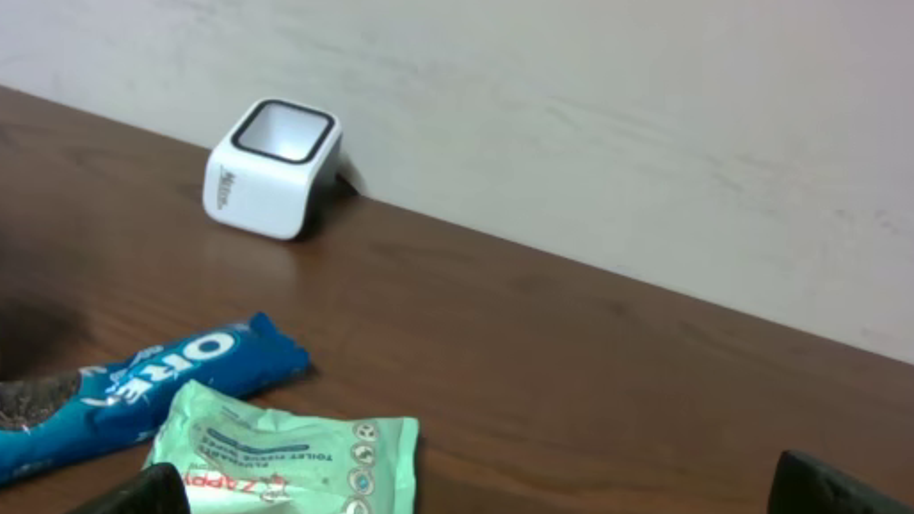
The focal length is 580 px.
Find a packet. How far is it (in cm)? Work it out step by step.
Pixel: (303, 477)
Edges: (151, 453), (413, 496)
Apparent size = √((413 − 151)² + (496 − 453)²) = 266 px
True size ≈ 12.0 cm
Depth = focal length × true size ÷ apparent size = 580 × 12.0 ÷ 266 = 26.2 cm
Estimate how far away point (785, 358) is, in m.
0.548
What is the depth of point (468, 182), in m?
0.600
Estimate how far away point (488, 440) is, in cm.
35.5
